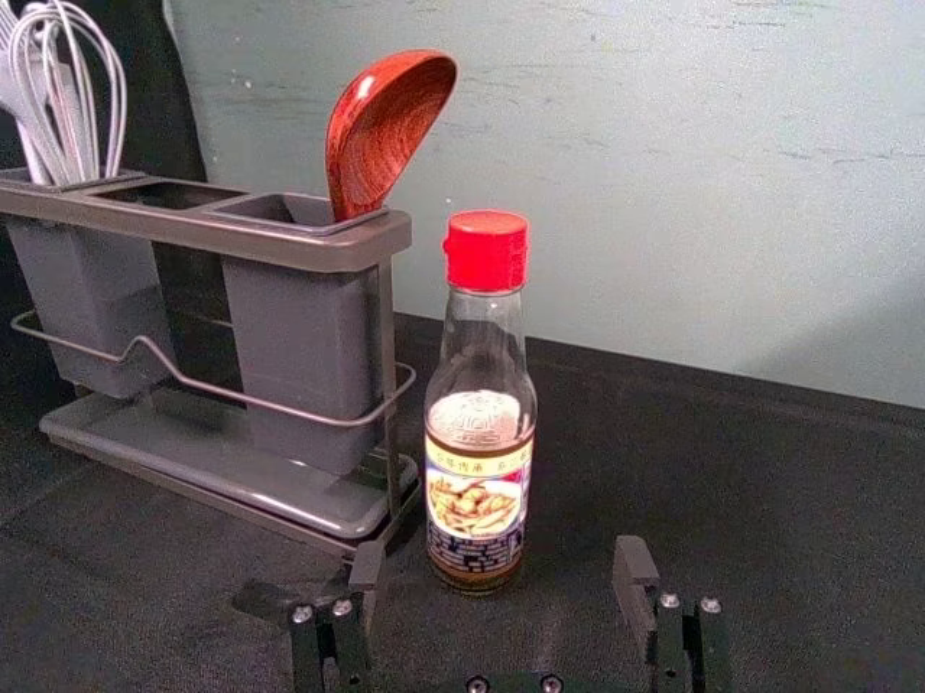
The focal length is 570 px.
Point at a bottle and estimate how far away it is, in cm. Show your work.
Pixel: (483, 420)
Endpoints: (425, 399), (536, 399)
Apparent span = 536 - 425 = 111 px
Real span: about 4.6 cm
Distance from the camera = focal length * real span / apparent span = 570 * 4.6 / 111 = 23.6 cm
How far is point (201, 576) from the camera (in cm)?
27.7
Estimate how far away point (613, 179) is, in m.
0.726
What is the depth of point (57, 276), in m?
0.303
